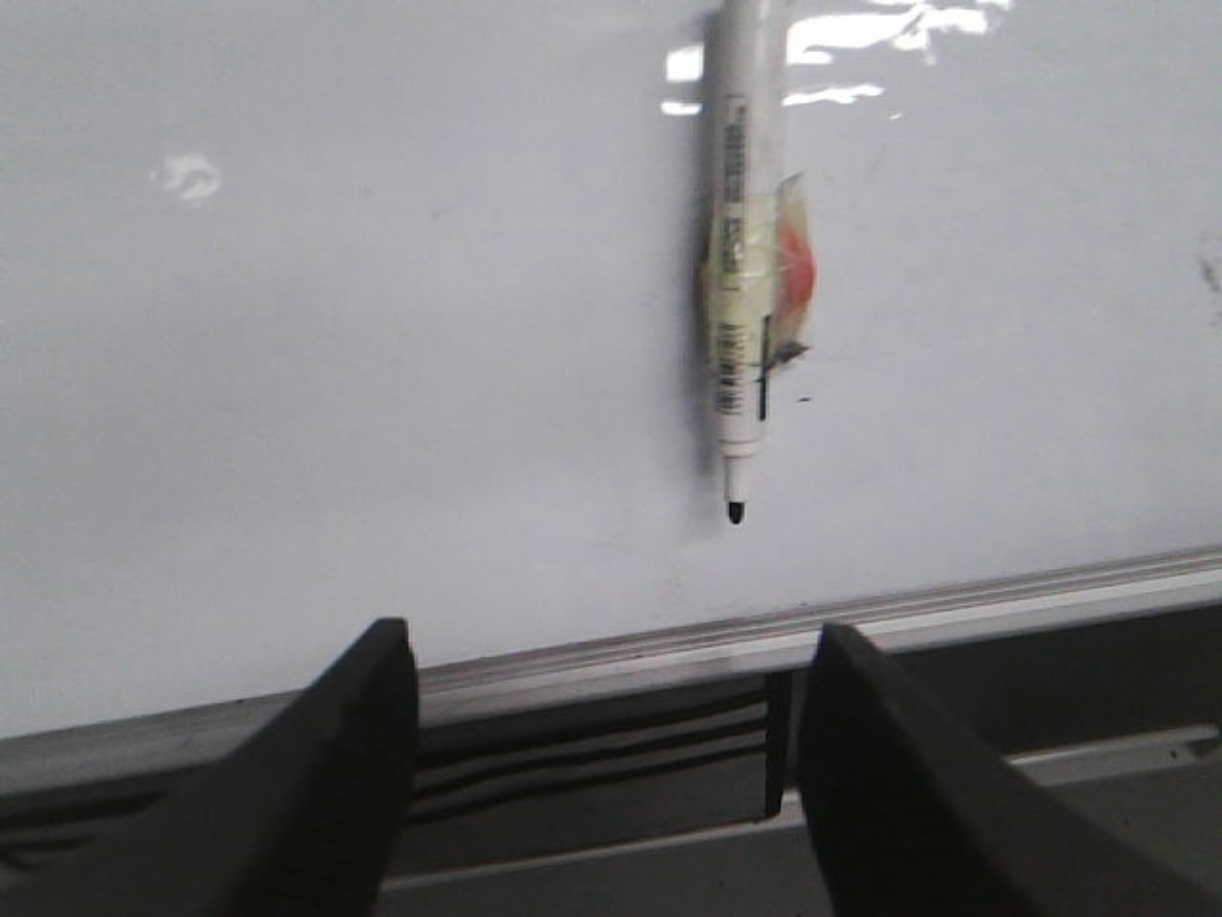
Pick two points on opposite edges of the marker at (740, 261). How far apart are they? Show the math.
True size ≈ 1.6 cm
Endpoints: (708, 260), (777, 263)
Size in pixels = √((777 - 708)² + (263 - 260)²) = 69 px
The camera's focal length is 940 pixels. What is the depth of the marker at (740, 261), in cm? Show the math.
Depth = focal length × true size / size in pixels = 940 × 1.6 / 69 = 21.8 cm
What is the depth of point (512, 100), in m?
0.231
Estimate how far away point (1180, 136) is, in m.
0.241
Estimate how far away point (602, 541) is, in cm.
27.8
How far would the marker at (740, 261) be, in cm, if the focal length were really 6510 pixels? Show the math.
Depth = focal length × true size / size in pixels = 6510 × 1.6 / 69 = 151.0 cm
